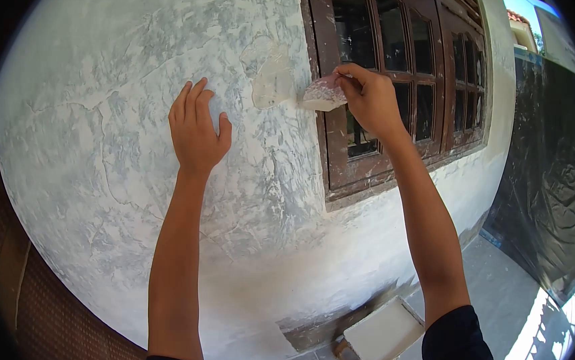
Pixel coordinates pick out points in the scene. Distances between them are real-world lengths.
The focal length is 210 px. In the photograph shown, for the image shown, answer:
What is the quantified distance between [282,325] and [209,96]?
2.787 feet

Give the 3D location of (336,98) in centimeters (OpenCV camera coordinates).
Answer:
(8.7, -14.5, 34.0)

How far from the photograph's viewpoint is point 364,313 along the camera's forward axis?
39.39 inches

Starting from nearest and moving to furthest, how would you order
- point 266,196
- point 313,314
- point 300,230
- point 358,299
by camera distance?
point 266,196 → point 300,230 → point 313,314 → point 358,299

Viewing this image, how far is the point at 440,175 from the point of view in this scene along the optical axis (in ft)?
2.055

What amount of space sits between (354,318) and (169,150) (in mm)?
1197

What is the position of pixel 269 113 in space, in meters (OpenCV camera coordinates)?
(-0.032, -0.120, 0.358)

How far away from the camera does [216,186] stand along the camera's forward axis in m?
0.378

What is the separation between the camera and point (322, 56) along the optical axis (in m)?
0.372

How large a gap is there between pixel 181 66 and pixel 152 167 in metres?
0.183

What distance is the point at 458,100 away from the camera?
56.9 cm

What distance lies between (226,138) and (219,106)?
0.205 ft

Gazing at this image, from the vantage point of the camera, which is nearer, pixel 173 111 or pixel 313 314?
pixel 173 111

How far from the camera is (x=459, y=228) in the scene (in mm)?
1004

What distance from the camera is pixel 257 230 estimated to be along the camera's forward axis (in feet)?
1.487

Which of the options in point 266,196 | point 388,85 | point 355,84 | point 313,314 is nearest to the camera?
point 388,85

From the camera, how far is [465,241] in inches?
51.05

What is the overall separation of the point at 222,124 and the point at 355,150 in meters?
0.342

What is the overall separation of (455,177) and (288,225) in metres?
0.772

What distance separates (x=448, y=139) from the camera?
2.019 feet

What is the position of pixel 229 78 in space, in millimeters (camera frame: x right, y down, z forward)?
(-98, -172, 308)

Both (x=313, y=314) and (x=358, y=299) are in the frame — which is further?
(x=358, y=299)

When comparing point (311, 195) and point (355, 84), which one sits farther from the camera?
point (311, 195)
